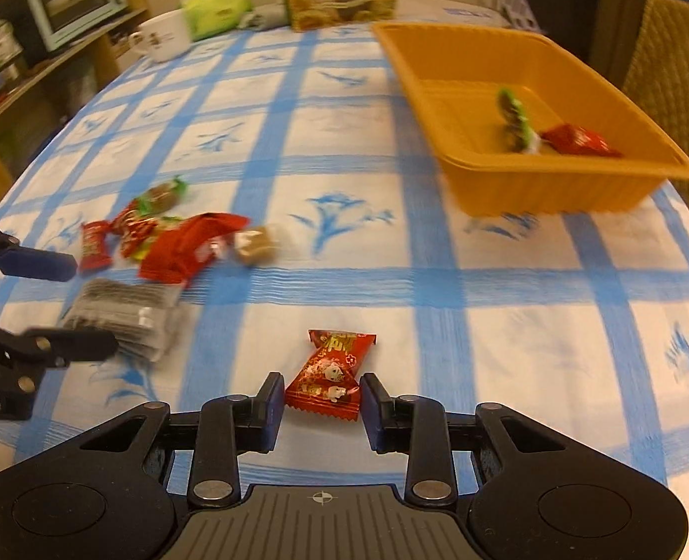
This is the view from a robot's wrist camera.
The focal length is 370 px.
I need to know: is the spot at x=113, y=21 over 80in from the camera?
no
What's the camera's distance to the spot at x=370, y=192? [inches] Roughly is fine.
10in, roughly.
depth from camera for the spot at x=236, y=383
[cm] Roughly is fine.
It's about 18cm away.
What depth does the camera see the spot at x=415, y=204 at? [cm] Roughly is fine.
It's about 25cm away.
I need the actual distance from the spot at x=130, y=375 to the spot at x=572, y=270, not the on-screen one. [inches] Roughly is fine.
That's roughly 11in.
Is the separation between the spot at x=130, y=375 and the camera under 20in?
yes
